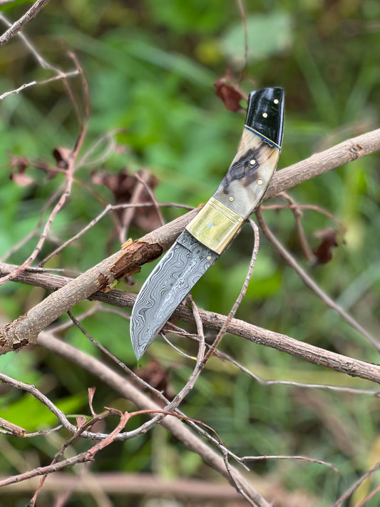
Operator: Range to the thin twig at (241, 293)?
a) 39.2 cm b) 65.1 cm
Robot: a)
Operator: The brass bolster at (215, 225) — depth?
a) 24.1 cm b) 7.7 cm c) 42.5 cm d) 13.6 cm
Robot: c)
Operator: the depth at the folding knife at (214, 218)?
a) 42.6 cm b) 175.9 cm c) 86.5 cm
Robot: a)
